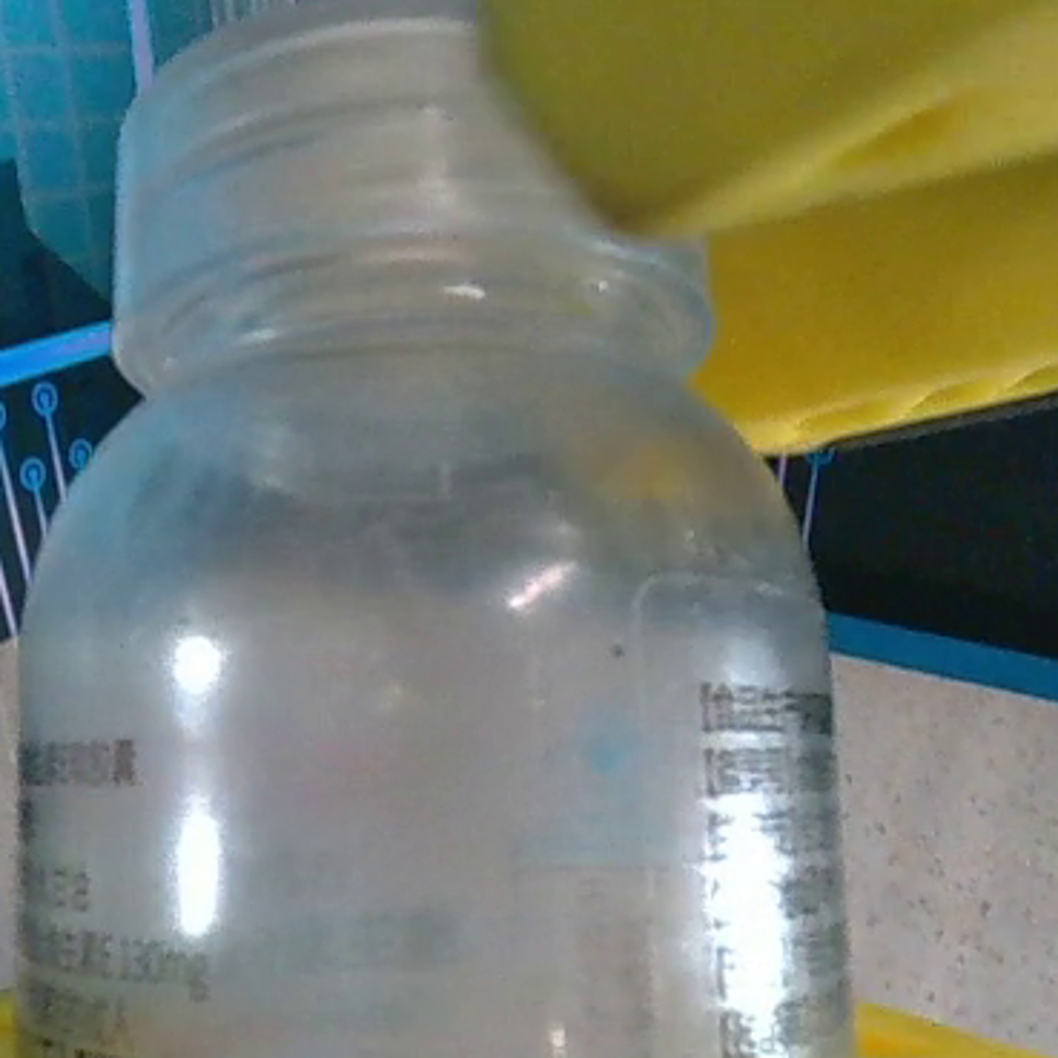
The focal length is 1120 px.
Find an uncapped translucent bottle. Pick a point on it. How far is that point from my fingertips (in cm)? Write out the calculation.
Where the fingertips would meet: at (445, 1045), depth ~ 9.3 cm
Uncapped translucent bottle: at (431, 809), depth ~ 5.1 cm
Forward = object depth - fingertip depth = 5.1 - 9.3 = -4.2 cm
Right of the fingertips ~ -0.1 cm
Down from the fingertips ~ -2.6 cm
Total distance = sqrt(forward**2 + right**2 + down**2) = sqrt((-4.2)**2 + (-0.1)**2 + (-2.6)**2) = 4.9 cm
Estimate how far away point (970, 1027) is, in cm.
37.0
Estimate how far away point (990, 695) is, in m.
0.557
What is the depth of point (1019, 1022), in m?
0.371
